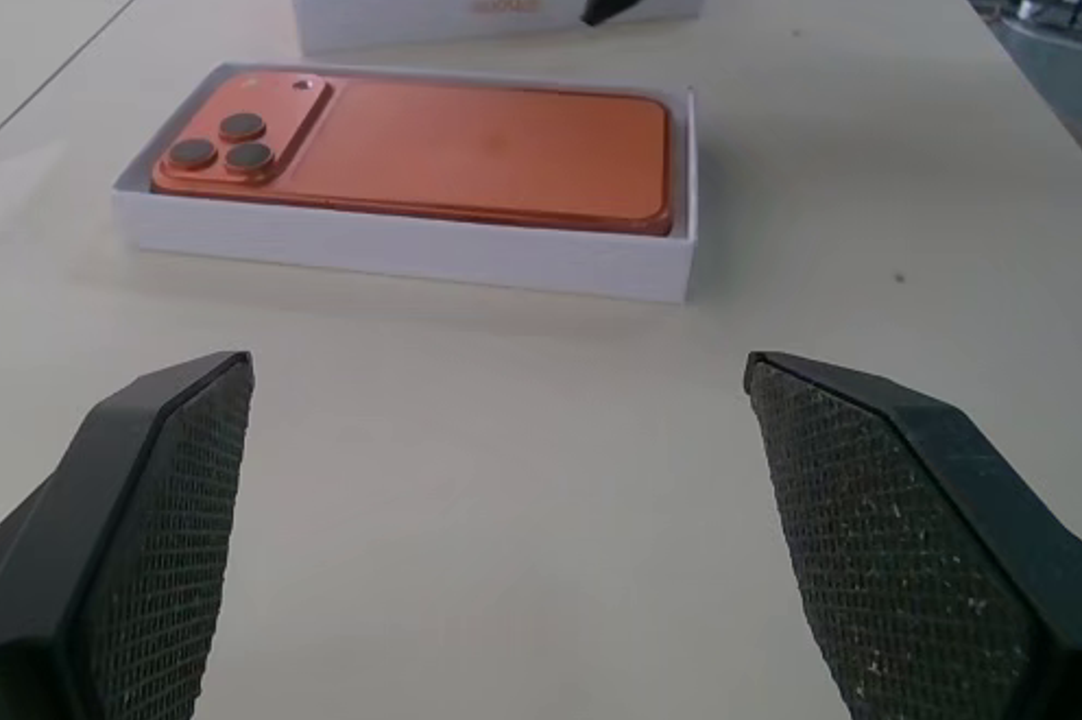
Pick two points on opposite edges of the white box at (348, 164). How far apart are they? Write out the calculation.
Real span ≈ 17.3 cm
Opposite edges: (146, 145), (696, 199)
Span in the image = √((696 - 146)² + (199 - 145)²) = 553 px
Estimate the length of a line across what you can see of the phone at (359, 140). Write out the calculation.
Real span ≈ 15.5 cm
Opposite edges: (183, 125), (668, 168)
Span in the image = √((668 - 183)² + (168 - 125)²) = 487 px
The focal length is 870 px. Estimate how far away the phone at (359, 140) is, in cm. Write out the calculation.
Distance = focal length · real span / span in the image = 870 · 15.5 / 487 = 27.7 cm
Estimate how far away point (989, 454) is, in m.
0.07
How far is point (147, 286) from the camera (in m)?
0.26
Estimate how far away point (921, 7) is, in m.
0.38
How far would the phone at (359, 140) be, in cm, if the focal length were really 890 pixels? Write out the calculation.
Distance = focal length · real span / span in the image = 890 · 15.5 / 487 = 28.3 cm
